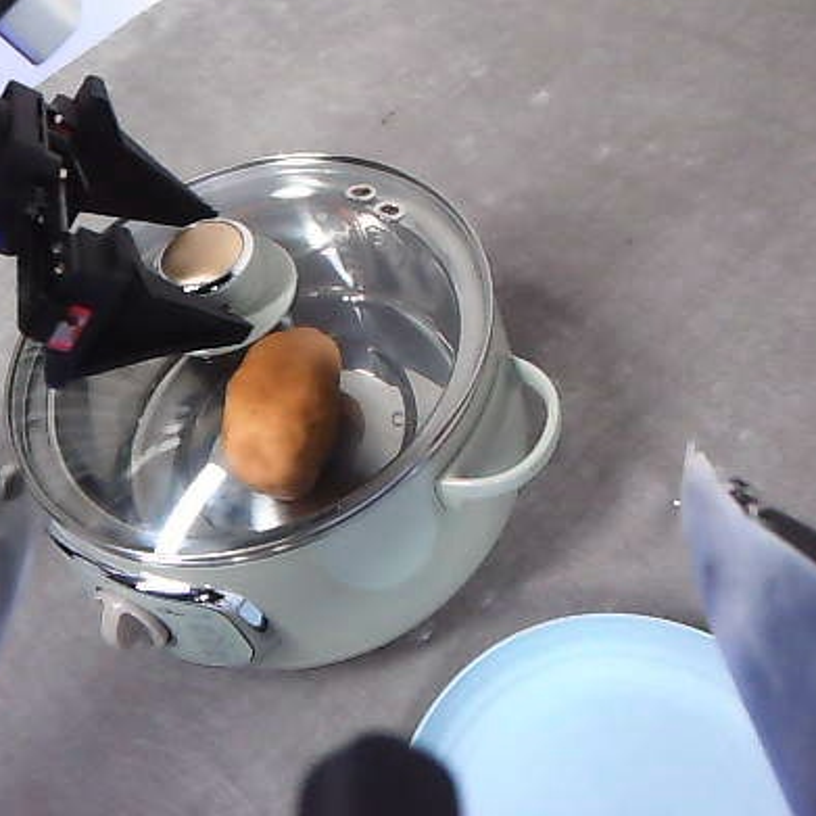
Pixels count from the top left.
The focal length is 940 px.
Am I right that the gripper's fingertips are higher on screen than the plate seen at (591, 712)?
Yes.
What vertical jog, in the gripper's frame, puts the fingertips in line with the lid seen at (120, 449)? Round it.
Down 18 cm.
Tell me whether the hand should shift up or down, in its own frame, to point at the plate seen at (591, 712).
Down.
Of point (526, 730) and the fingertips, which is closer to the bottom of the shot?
Point (526, 730).
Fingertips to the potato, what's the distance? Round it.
Roughly 33 cm.
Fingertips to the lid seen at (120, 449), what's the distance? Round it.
Roughly 40 cm.
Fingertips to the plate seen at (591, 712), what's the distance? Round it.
Roughly 35 cm.
